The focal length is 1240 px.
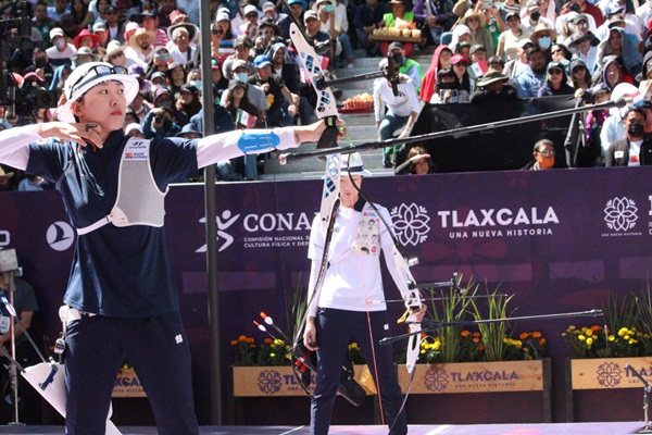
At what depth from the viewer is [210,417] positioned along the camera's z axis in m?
9.25

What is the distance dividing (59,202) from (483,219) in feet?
10.5

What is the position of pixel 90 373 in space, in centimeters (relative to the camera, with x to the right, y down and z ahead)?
(-84, 55, 442)

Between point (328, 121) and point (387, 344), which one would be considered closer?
point (328, 121)

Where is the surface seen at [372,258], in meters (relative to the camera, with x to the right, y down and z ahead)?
(0.26, 0.23, 6.90)

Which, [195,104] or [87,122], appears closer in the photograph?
[87,122]

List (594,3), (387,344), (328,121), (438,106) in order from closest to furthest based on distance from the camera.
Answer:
(328,121) < (387,344) < (438,106) < (594,3)

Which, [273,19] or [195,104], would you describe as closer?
[195,104]

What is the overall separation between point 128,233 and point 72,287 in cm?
30

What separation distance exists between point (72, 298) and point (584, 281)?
17.2ft

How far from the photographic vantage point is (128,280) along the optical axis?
443 centimetres

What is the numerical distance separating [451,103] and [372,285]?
13.3ft

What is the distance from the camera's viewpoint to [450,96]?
11.3m

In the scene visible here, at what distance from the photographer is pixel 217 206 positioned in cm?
929

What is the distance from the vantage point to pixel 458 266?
29.6 ft

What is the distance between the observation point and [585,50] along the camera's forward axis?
12.3 m

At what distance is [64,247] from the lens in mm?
9477

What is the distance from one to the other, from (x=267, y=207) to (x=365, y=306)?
104 inches

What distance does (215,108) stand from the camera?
1077 centimetres

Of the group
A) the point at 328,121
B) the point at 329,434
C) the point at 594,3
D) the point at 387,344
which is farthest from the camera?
the point at 594,3

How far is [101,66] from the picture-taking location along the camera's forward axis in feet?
15.3

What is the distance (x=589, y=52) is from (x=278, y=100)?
10.3ft

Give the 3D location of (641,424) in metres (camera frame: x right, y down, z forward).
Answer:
(1.94, 1.27, 7.63)
